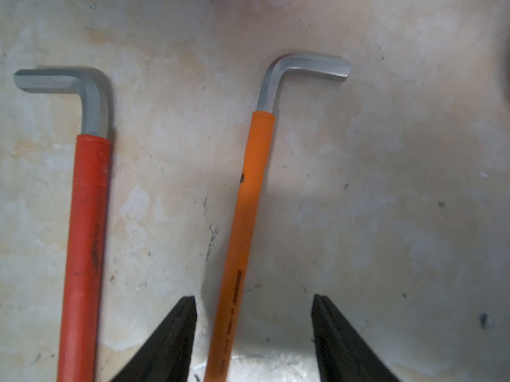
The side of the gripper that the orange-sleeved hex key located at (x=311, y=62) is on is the right.
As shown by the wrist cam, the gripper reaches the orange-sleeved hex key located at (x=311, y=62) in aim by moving up.
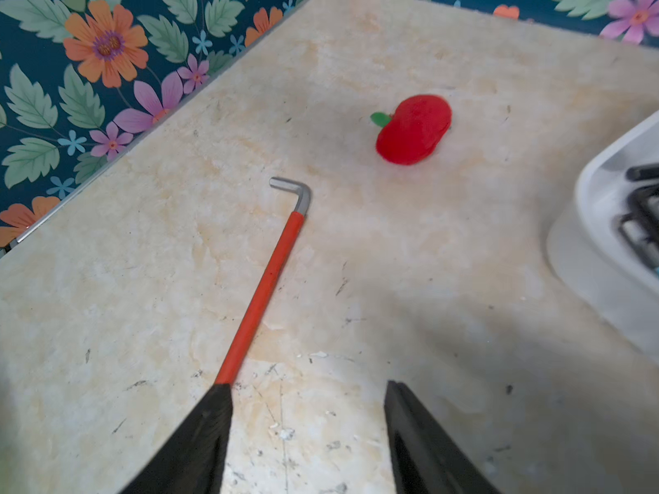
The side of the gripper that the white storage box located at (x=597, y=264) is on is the right.
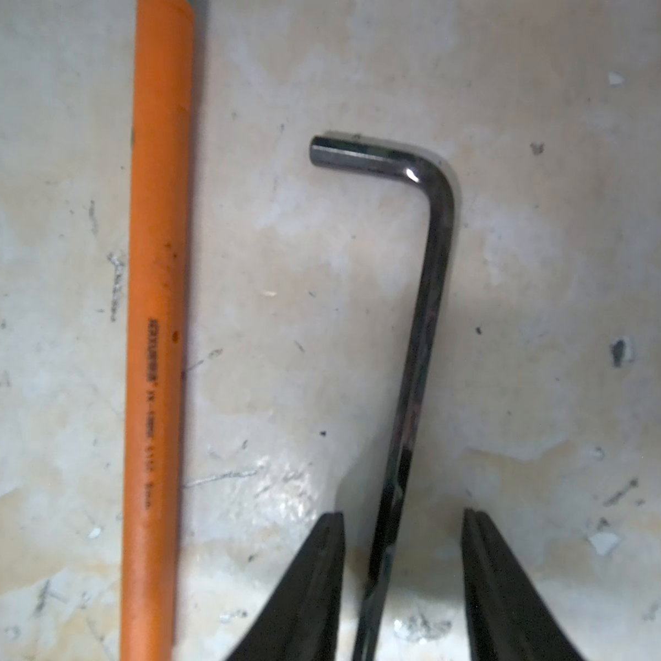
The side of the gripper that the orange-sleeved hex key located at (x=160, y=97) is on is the left.
